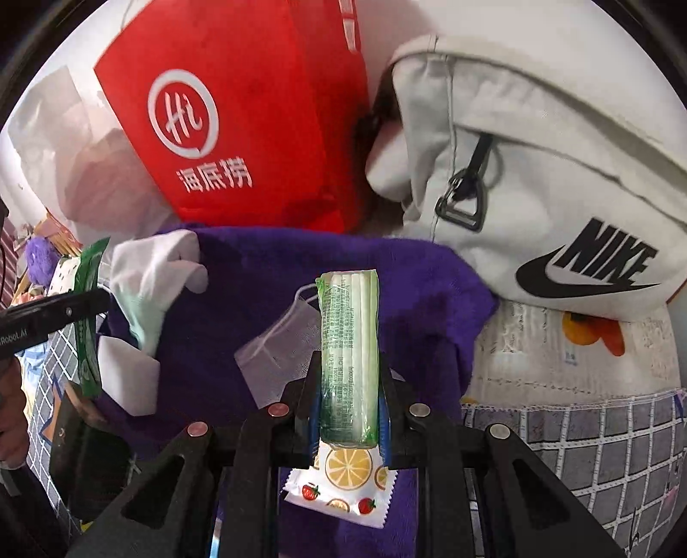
Question: What depth does the camera see pixel [315, 275] at (centimetres)?
Answer: 21.4 cm

Question: So which is further, pixel [238, 452] or the pale green-and-white striped tissue pack seen at [350, 356]?
Answer: The pale green-and-white striped tissue pack seen at [350, 356]

Question: Depth-wise, the pale grey Nike pouch seen at [537, 180] or the purple cloth seen at [258, 279]: which comes first?
Answer: The pale grey Nike pouch

Question: How far is it from the pale green-and-white striped tissue pack seen at [350, 356] over to the purple cloth seen at [258, 279] (centimetres)?
Answer: 15.9 cm

Question: What depth would a depth sensor at the camera report for pixel [281, 75] (centimetres)?
Answer: 11.3 cm

Question: Say the depth of pixel [452, 116]. [centimetres]
Answer: 12.2 cm

Question: From this vantage point, how far off is pixel [317, 118] (centimetres)?
Answer: 13.9 cm

Question: Is pixel [390, 266] nearer the camera than pixel [502, 450], or is it the reverse?
Answer: Pixel [502, 450]

